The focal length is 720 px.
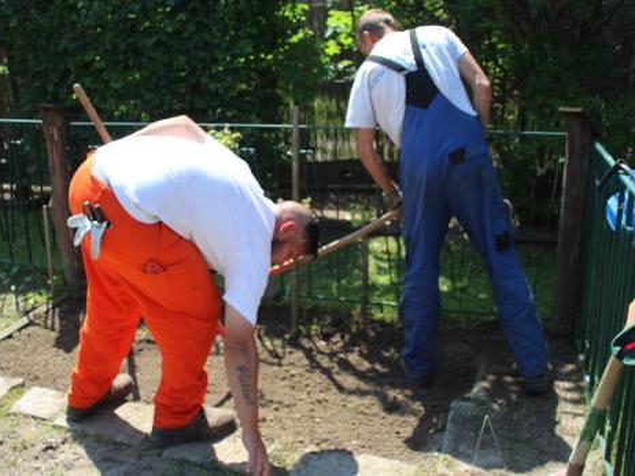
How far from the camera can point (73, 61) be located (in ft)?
20.3

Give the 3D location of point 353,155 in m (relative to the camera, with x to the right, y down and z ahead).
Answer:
(0.25, -0.59, 5.18)

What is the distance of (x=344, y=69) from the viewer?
695 cm

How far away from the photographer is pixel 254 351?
2.61 metres

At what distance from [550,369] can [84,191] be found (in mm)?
2572

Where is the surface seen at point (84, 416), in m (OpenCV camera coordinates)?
(-1.10, 0.84, 3.35)

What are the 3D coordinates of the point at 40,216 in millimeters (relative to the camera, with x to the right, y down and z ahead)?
(-2577, -204, 6573)

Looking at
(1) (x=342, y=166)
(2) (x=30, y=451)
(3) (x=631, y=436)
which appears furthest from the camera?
(1) (x=342, y=166)

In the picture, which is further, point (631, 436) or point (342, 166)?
point (342, 166)

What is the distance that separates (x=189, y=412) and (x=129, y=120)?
3.80 m

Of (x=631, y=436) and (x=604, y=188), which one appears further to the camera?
(x=604, y=188)

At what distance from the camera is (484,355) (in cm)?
418

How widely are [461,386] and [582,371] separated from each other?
0.62m

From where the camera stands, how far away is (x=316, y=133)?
508cm

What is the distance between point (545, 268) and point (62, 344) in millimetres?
3504

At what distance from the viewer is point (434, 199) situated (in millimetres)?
3631

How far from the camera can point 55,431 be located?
3298mm

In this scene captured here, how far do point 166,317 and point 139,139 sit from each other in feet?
2.40

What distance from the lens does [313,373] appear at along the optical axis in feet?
13.4

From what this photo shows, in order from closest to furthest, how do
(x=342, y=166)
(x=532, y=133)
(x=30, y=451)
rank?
(x=30, y=451), (x=532, y=133), (x=342, y=166)

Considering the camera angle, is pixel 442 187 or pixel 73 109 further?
pixel 73 109

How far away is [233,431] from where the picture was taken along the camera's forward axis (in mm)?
3374

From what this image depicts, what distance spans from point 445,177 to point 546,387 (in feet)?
3.81
